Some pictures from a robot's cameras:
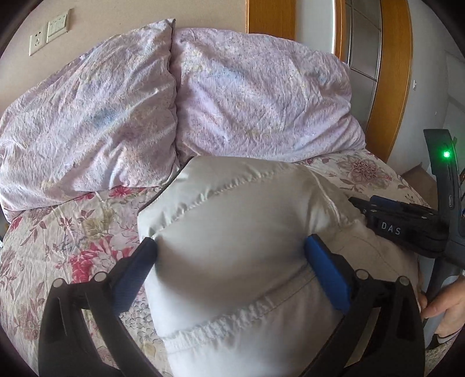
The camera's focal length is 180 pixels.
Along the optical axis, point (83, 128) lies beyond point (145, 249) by 154 mm.
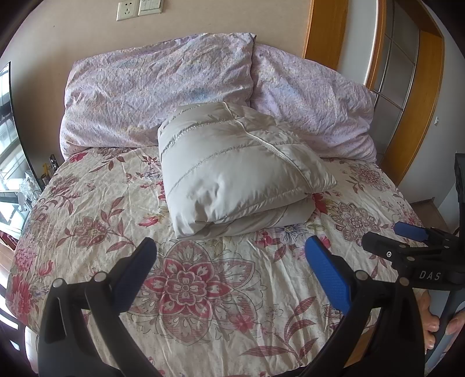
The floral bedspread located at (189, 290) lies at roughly 209 mm from the camera.
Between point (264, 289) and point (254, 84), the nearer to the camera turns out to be point (264, 289).
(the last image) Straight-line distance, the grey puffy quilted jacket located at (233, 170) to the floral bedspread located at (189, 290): 176 mm.
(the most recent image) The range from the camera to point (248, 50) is 412 mm.
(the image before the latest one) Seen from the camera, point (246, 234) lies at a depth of 101 mm.
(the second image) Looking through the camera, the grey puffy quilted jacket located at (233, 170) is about 241 mm away.
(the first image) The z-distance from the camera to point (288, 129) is 375 mm.
